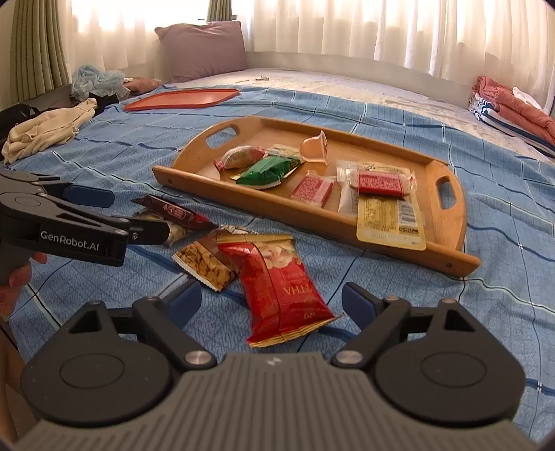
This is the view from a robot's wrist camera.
From where the camera sits, does the spot at 441,163 lie nearer than the spot at 180,92?
[A] No [B] Yes
[B]
Compare the depth of the spot at 179,249 and the spot at 133,131; which is closer to the camera?
[A] the spot at 133,131 [B] the spot at 179,249
[B]
How far from the camera would you say the spot at 284,315 is?
[A] 56.7cm [B] 29.1cm [C] 14.9cm
[C]
From the camera, how far is the spot at 198,67?
[A] 126.8cm [B] 184.3cm [C] 267.8cm [D] 87.3cm
[A]
Along the viewing direction, how far away is the spot at 399,350?
[A] 2.6cm [B] 11.8cm [C] 5.5cm
[C]
Estimate how far the spot at 180,92 lies from the spot at 399,350 in the physical scene.
[A] 103.3cm [B] 160.7cm [C] 66.4cm
[A]
